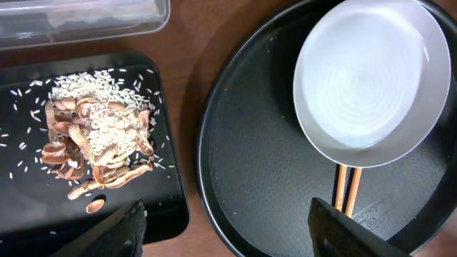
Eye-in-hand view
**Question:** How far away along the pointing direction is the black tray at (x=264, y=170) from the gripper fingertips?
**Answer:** 15.9cm along the approach axis.

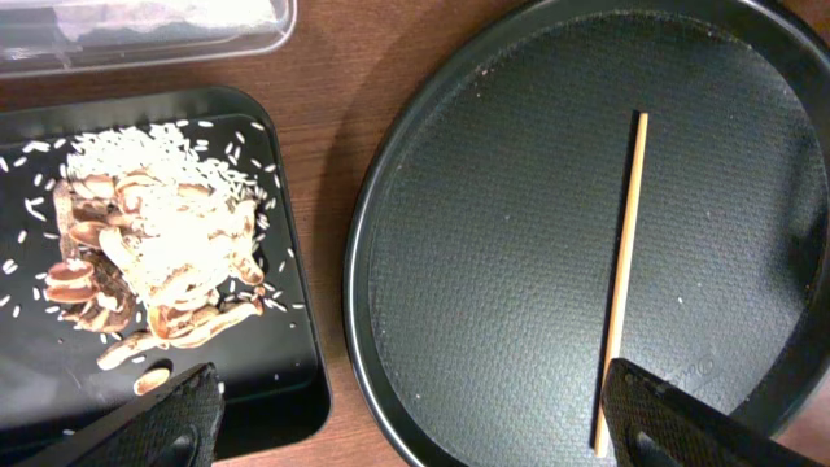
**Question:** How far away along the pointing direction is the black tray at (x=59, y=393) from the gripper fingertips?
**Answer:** 10.2cm along the approach axis.

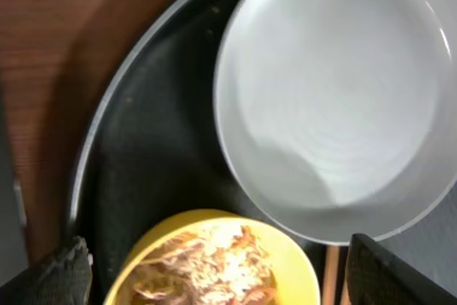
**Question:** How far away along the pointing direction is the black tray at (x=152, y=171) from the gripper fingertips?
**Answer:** 12.5cm along the approach axis.

